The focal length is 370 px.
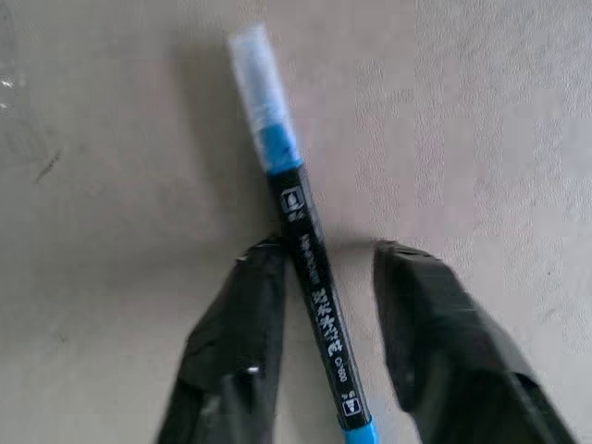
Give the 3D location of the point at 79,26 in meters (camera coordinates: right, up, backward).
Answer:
(-0.050, 0.046, -0.085)

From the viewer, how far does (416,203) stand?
0.330 ft

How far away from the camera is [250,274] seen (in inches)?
2.96

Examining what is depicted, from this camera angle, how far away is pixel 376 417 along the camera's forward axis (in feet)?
0.39

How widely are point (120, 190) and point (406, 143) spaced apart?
7.7cm

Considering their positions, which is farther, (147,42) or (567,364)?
(567,364)

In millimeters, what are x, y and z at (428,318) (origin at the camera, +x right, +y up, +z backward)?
(24, -17, -63)

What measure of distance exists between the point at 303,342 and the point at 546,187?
3.26 inches

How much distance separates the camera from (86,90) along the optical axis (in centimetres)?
8.9

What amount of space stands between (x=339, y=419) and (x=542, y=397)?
0.218ft

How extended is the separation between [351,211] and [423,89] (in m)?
0.04

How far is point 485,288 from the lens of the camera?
0.11 metres

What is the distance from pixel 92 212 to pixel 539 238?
12.8 centimetres

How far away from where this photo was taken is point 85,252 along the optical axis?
4.00 inches

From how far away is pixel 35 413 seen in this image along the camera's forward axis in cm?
12.1

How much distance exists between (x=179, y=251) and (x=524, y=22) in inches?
4.21

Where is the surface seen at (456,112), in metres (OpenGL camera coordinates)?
(0.043, 0.029, -0.095)

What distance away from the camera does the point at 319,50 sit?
8.8cm

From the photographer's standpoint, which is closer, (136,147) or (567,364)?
(136,147)

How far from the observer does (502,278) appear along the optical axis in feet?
0.36
